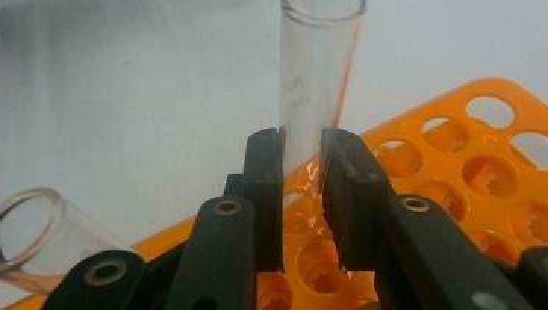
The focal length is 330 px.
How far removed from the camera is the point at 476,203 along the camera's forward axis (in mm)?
110

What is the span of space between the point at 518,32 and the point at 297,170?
0.735 feet

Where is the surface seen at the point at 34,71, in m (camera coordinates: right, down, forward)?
(-0.196, -0.068, 0.270)

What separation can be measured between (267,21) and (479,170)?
199 mm

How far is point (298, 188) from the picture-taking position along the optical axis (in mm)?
92

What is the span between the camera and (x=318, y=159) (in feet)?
0.282

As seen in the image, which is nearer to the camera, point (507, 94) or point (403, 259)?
point (403, 259)

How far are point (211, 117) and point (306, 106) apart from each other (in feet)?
0.490

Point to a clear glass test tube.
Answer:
(318,70)

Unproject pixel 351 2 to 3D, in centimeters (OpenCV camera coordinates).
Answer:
(1.7, -3.2, 7.0)

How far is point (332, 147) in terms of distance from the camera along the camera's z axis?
86 mm

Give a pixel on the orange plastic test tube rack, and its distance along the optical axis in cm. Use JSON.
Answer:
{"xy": [503, 161], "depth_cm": 11.8}

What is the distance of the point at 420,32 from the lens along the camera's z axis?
233 mm

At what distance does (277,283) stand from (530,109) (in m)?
0.119

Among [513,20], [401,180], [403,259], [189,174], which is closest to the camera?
[403,259]

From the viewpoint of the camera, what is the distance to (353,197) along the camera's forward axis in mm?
75

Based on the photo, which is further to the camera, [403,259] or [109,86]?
[109,86]

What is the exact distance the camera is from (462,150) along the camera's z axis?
0.122m

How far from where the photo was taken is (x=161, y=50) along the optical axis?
0.261m
